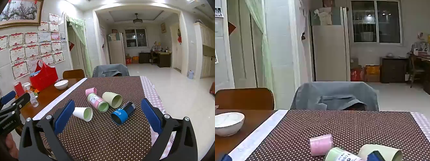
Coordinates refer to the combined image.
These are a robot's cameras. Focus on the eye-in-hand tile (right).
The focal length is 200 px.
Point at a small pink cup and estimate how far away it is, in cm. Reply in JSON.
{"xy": [321, 144], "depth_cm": 56.2}
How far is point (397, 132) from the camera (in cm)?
67.4
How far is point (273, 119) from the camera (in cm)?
89.9
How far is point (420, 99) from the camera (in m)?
3.157
